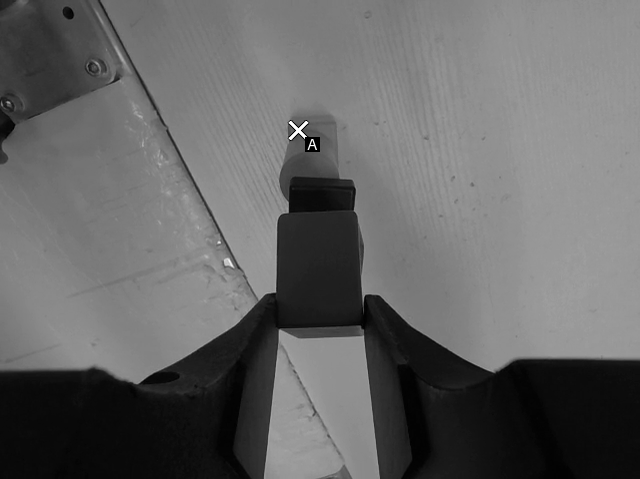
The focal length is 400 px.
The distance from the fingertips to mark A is 0.12 m.
